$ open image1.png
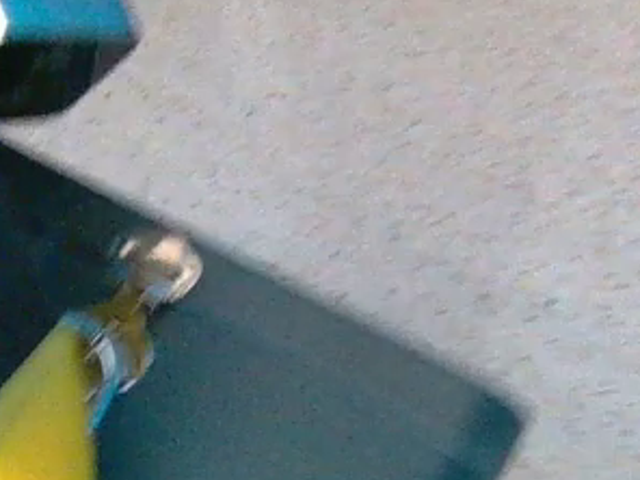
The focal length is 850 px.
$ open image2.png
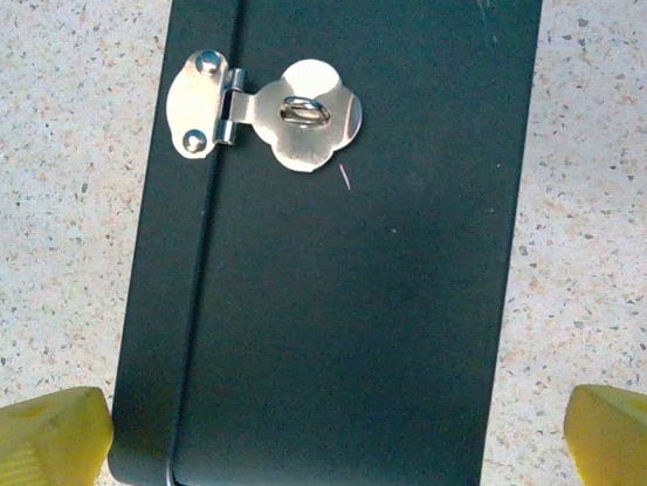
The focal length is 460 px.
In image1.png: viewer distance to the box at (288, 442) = 6.5 inches
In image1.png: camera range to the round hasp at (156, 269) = 7.4 inches
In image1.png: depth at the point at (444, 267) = 14.9 inches
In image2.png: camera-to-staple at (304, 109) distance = 3.6 inches
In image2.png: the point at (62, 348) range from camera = 9.6 inches
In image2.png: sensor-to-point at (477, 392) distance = 3.5 inches
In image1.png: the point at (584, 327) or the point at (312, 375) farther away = the point at (584, 327)
